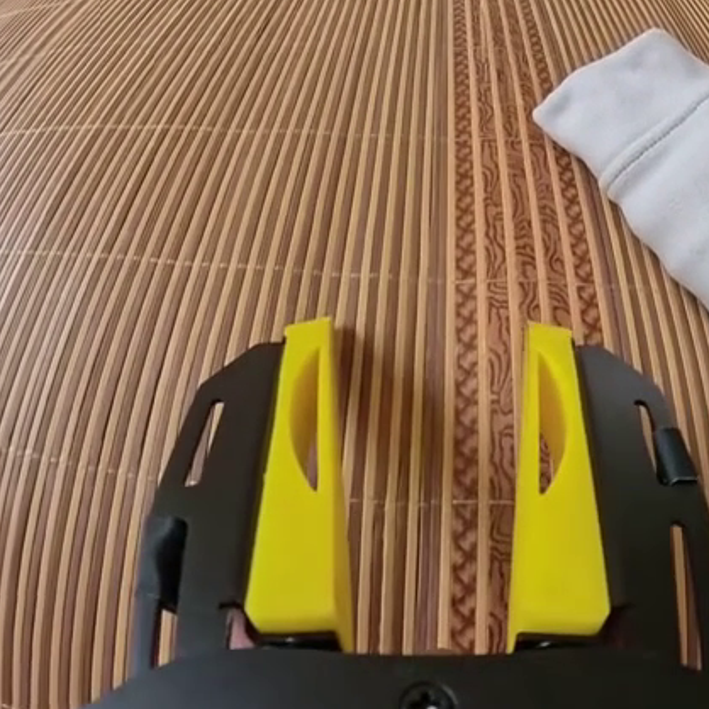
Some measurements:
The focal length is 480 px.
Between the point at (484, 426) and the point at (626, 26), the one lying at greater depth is the point at (626, 26).
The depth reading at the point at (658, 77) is six inches.
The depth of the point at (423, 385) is six inches.
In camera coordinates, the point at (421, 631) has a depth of five inches.
